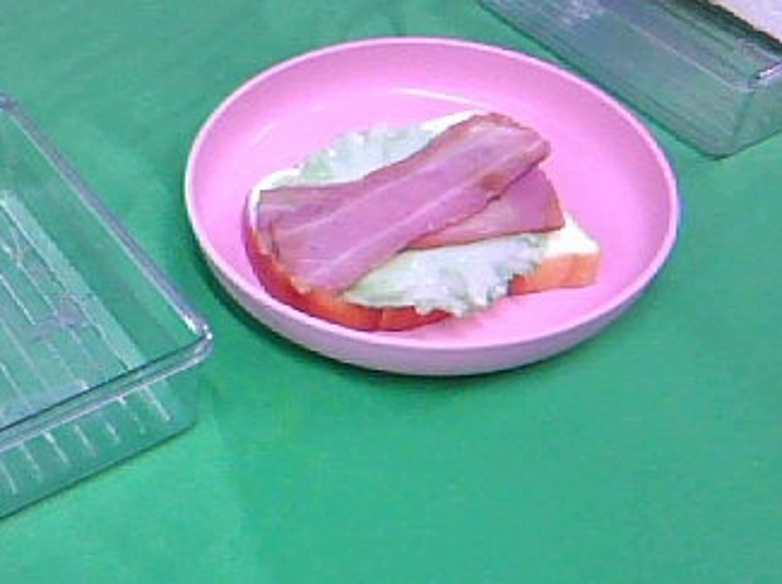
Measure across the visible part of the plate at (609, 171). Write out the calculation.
True span ≈ 21.0 cm
Edge pixels: (186, 206), (677, 206)
Apparent span = 677 − 186 = 491 px
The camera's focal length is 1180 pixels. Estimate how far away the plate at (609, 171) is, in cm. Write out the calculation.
Distance = focal length × true span / apparent span = 1180 × 21.0 / 491 = 50.5 cm
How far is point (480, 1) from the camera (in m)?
0.666
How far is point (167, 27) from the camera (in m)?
0.658
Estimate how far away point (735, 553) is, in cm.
42.7
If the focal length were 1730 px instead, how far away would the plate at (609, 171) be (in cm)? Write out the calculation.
Distance = focal length × true span / apparent span = 1730 × 21.0 / 491 = 74.0 cm
